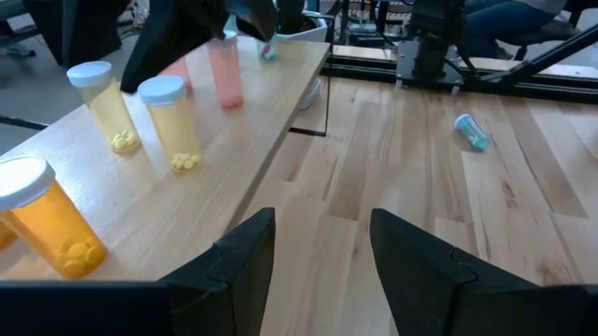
What is the distance between the camera and the yellow medicine bottle at (50,225)?
approx. 5.1 inches

What vertical jog, in the tool frame, puts the fingertips in line with the pink bottle at (222,51)?
up by 2.5 inches

Find the gripper displacement, left-right and up-down in the camera view, that aligns it with the white-capped translucent orange bottle at (163,92).
left by 3.5 inches and up by 1.5 inches

What lateral correction lines the TCP up with the yellow medicine bottle at (50,225)?
left by 4.7 inches

Tell me how to nudge the arm so it's aiming right at the white cap at (28,174).
left by 4.7 inches and up by 0.5 inches

